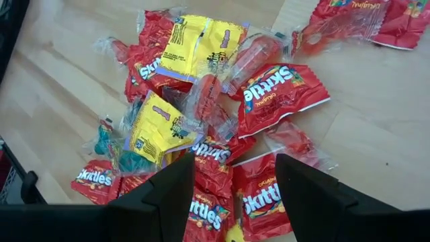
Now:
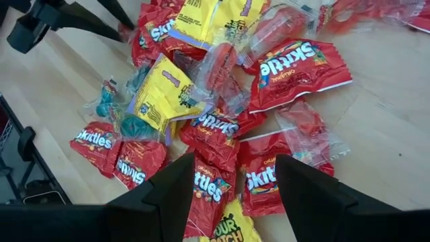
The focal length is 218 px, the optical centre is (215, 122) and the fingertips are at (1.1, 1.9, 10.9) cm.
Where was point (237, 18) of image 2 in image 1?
[217, 50]
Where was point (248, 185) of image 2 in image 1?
[246, 209]
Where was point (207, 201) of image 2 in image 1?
[208, 230]
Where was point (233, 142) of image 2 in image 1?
[227, 168]
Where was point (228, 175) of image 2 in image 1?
[225, 201]
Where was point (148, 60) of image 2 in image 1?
[140, 96]
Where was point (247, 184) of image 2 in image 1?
[245, 208]
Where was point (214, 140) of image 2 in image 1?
[208, 167]
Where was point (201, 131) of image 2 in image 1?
[196, 160]
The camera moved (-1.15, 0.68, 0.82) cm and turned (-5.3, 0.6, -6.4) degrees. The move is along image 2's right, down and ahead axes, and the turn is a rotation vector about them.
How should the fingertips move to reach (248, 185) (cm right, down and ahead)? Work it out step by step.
Same point in image 1: (246, 209)
Lens distortion: small
Without the rotation = (246, 209) rotated by (5.3, -0.6, 6.4) degrees = (234, 189)
Disparity in x = 234 - 248 = -14 px
Pixels from centre = 234 - 215 = 19 px
Depth = (focal length * move right - pixels from centre * move ahead) / disparity = (218 * (-1.15) - 19 * 0.82) / (-14) = (-250.7 - 15.58) / (-14) = -266.28 / (-14) = 19.0 cm
Right of the camera = (x - centre x) * depth / focal length = (248 - 215) * 19.0 / 218 = 2.9 cm
Down from the camera = (y - centre y) * depth / focal length = (185 - 122) * 19.0 / 218 = 5.5 cm
From the fingertips = (right, down, depth) - fingertips = (2.9, 5.5, 19.0) - (1.1, 1.9, 10.9) = (1.8, 3.6, 8.1) cm
Would closing now pinch that exact spot? no
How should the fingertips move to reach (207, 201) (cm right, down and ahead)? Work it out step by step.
Same point in image 1: (208, 230)
Lens distortion: small
Without the rotation = (208, 230) rotated by (5.3, -0.6, 6.4) degrees = (196, 205)
Disparity in x = 196 - 207 = -11 px
Pixels from centre = 196 - 215 = -19 px
Depth = (focal length * move right - pixels from centre * move ahead) / disparity = (218 * (-1.15) - (-19) * 0.82) / (-11) = (-250.7 - (-15.58)) / (-11) = -235.12 / (-11) = 21.4 cm
Right of the camera = (x - centre x) * depth / focal length = (207 - 215) * 21.4 / 218 = -0.8 cm
Down from the camera = (y - centre y) * depth / focal length = (201 - 122) * 21.4 / 218 = 7.8 cm
From the fingertips = (right, down, depth) - fingertips = (-0.8, 7.8, 21.4) - (1.1, 1.9, 10.9) = (-1.9, 5.9, 10.5) cm
Would closing now pinch that exact spot? no
